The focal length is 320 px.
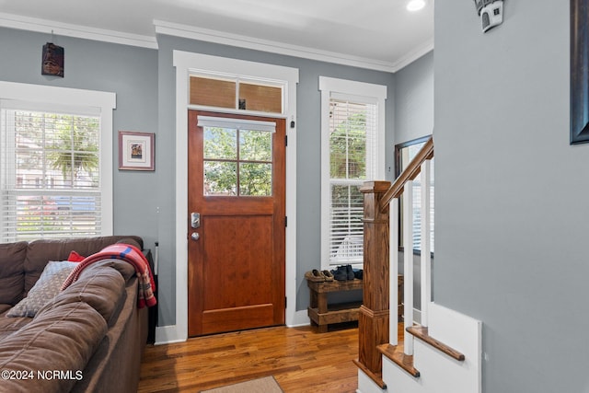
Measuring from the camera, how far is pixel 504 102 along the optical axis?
116 cm

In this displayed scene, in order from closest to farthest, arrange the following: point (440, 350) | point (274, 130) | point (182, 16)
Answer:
1. point (440, 350)
2. point (182, 16)
3. point (274, 130)

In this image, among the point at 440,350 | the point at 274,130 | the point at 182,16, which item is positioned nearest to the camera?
the point at 440,350

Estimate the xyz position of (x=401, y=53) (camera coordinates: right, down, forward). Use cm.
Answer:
(111, -148, 334)

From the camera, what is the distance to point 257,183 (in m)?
3.10

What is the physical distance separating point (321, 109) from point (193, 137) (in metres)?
1.30

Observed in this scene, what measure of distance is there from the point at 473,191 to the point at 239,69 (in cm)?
240

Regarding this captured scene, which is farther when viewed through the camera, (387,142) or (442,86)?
(387,142)

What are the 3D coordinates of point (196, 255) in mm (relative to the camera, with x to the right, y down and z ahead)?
(-875, 526, 2875)

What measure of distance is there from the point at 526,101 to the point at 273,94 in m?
2.42

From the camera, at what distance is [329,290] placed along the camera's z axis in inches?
117

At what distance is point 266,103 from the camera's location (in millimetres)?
3146

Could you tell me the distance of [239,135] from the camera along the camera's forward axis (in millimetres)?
3045

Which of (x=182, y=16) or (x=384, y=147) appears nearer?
(x=182, y=16)

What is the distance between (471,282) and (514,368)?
12.3 inches

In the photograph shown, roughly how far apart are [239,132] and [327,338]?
80.4 inches

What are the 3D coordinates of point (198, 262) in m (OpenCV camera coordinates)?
(-0.86, 0.59, 2.88)

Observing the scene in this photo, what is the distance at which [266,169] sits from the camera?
313cm

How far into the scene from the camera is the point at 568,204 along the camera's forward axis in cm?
96

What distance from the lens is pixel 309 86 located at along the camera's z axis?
3256mm

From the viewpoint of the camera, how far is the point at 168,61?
280cm

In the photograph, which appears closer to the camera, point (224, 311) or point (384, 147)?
point (224, 311)

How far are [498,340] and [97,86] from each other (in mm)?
3419
